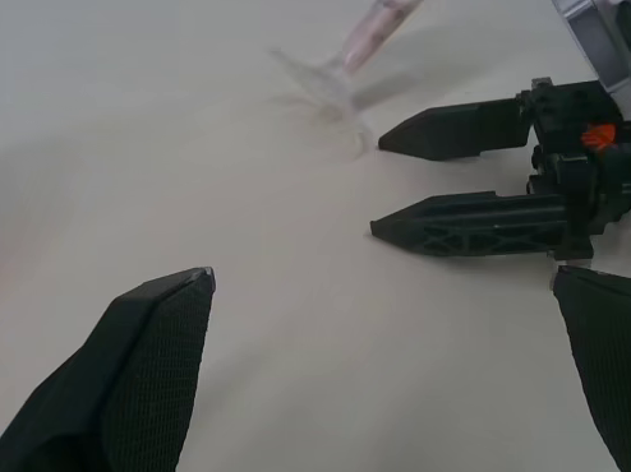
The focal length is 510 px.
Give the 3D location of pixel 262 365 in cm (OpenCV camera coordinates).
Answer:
(-1.7, 4.2, 16.4)

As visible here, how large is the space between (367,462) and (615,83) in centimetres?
15.3

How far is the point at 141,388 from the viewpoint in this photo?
69 millimetres

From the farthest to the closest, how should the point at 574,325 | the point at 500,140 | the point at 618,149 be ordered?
1. the point at 500,140
2. the point at 618,149
3. the point at 574,325

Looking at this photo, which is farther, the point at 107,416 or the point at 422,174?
the point at 422,174

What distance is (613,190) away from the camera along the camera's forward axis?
0.184 m

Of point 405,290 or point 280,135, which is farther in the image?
point 280,135

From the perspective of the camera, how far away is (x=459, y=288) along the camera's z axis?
19.7cm

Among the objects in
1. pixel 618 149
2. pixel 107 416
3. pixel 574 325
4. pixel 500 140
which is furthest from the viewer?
pixel 500 140

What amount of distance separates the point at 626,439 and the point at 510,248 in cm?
12.4

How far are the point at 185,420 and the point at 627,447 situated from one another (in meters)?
0.070

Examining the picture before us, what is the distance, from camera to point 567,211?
0.616 feet

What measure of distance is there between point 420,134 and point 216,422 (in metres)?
0.175

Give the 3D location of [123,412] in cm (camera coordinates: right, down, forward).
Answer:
(-2.4, 2.2, 6.4)

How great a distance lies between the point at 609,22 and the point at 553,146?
0.050 meters

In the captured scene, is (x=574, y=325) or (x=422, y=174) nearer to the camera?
(x=574, y=325)

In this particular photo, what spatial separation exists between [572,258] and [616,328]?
13.6 centimetres

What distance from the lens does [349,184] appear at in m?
0.242

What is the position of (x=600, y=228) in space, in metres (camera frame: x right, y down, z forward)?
(0.117, -0.003, 0.200)

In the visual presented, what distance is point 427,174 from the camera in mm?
254

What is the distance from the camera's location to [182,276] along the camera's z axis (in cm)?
9.7

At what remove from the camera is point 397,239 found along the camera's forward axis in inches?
8.19

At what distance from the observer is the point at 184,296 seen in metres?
0.088
